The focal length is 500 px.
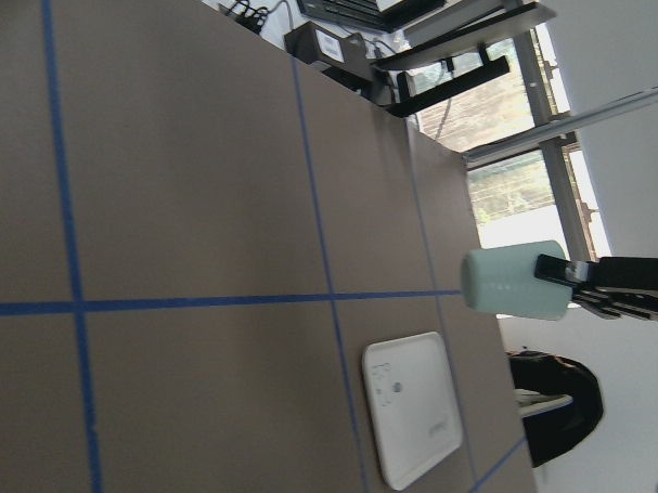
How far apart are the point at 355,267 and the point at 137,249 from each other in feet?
1.25

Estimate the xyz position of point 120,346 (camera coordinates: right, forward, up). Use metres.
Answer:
(-0.189, 0.457, -0.091)

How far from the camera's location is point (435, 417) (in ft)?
2.89

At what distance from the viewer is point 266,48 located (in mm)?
742

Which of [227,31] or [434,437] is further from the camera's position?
[434,437]

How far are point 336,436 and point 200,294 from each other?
280 millimetres

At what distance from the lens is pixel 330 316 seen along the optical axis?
717 millimetres

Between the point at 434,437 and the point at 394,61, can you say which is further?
the point at 394,61

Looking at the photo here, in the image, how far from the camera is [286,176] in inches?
28.00

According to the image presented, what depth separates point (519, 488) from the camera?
3.704 feet

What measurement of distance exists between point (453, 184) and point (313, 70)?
0.54 metres

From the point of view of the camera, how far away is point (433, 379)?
2.979 feet

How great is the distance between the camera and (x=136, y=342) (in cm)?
46.9

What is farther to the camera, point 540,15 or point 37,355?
point 540,15

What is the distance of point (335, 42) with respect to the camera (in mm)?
989

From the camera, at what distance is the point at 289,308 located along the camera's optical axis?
65.4cm

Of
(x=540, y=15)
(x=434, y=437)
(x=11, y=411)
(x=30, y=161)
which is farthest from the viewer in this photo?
(x=540, y=15)

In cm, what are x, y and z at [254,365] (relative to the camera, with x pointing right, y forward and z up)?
(-8.6, 58.1, -13.8)

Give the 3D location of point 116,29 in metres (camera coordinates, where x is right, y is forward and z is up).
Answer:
(-0.224, 0.533, 0.229)

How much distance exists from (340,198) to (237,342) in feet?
1.08

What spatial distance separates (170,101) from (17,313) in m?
0.29

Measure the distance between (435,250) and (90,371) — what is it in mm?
769

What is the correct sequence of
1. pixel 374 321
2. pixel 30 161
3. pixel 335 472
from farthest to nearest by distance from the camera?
pixel 374 321
pixel 335 472
pixel 30 161
